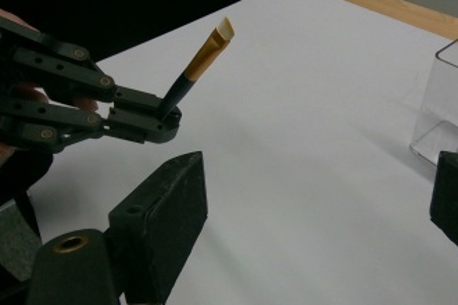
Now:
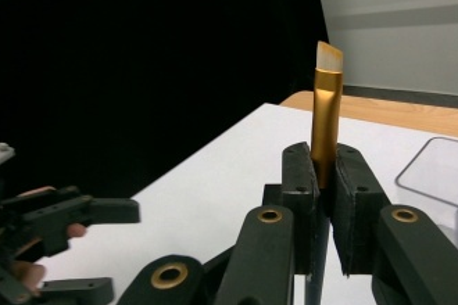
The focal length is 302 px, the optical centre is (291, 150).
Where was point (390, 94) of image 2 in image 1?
hidden
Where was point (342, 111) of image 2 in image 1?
[368, 6]
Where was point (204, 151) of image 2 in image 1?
[219, 15]
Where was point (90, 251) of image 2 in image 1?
hidden
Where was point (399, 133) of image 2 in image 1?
[425, 37]
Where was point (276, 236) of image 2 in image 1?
on the gripper
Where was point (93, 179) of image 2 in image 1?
[82, 29]
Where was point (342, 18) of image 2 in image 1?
out of view
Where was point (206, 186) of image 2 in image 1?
hidden
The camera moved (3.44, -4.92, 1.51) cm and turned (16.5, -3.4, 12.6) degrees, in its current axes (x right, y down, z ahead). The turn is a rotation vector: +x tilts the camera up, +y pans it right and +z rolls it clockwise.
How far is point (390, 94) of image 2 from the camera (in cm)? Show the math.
Match in image 1: hidden, so can't triangulate
Estimated depth: about 156.4 cm
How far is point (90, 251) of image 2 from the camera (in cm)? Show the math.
Match in image 1: hidden, so can't triangulate
Estimated depth: about 40.1 cm
